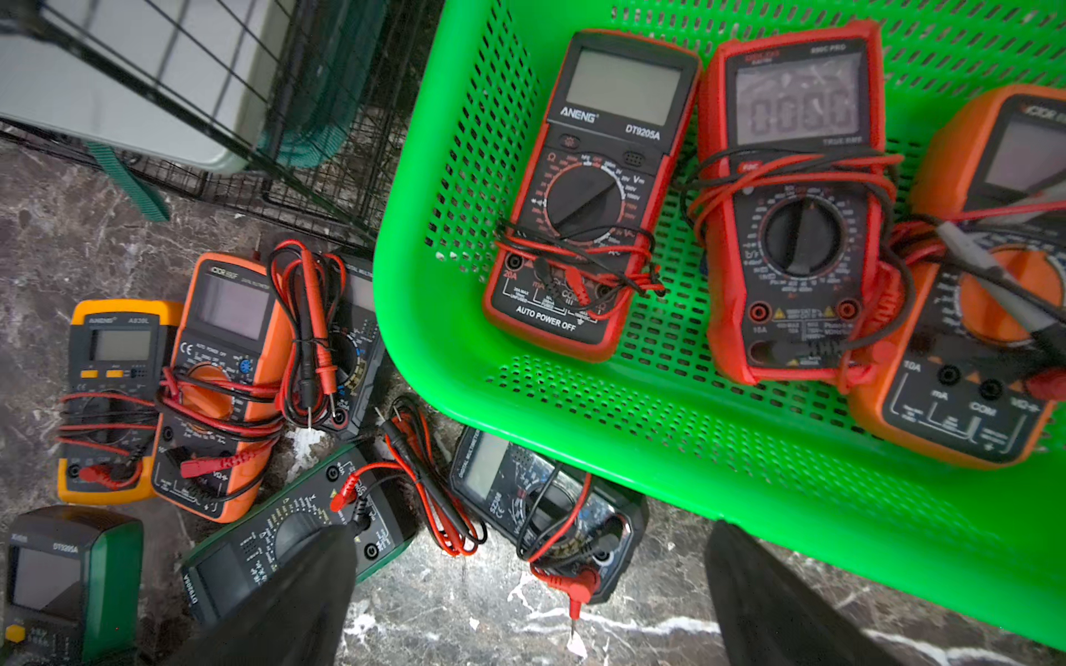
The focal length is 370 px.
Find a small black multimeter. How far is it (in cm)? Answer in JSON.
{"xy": [501, 475], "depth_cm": 22.7}
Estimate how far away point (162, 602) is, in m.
0.30
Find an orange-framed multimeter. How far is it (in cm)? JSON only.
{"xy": [124, 331], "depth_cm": 27.9}
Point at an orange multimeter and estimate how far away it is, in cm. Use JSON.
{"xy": [220, 426], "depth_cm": 24.5}
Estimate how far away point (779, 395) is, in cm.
23.2
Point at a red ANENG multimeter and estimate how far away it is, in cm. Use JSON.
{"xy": [575, 239], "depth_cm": 21.9}
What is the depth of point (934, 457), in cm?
19.9
